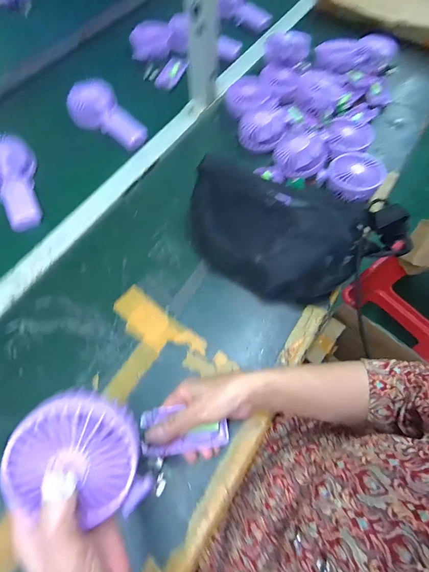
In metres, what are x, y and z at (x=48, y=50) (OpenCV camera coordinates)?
(-0.454, -0.642, 0.847)

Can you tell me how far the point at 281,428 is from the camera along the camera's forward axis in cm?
48.6

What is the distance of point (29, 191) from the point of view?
1.784 feet

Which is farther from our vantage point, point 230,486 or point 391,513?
point 230,486

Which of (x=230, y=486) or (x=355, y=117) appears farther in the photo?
(x=355, y=117)

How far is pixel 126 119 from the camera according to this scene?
61.3 centimetres

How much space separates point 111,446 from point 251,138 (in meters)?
0.562

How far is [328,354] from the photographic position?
940 millimetres

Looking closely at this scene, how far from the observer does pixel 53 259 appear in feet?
1.627

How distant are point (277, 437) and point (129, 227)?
1.336ft

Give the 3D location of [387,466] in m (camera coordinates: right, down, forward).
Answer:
(0.136, 0.142, 0.245)

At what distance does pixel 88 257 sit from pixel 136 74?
514 millimetres

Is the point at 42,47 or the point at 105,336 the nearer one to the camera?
the point at 105,336

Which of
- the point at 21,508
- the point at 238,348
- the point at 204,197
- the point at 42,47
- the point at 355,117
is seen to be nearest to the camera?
the point at 21,508

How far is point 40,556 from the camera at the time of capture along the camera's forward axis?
0.197 metres

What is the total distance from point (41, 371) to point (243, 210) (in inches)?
14.17

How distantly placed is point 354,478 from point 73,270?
450mm

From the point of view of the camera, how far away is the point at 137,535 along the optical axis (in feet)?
1.109

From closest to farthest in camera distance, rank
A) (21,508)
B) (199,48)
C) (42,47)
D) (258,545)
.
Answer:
(21,508) → (258,545) → (199,48) → (42,47)

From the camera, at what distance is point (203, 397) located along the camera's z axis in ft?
1.069

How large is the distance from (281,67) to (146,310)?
0.601 metres

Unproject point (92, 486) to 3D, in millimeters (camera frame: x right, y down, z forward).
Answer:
(-84, 138, 213)

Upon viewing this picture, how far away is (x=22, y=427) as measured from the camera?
20.7cm
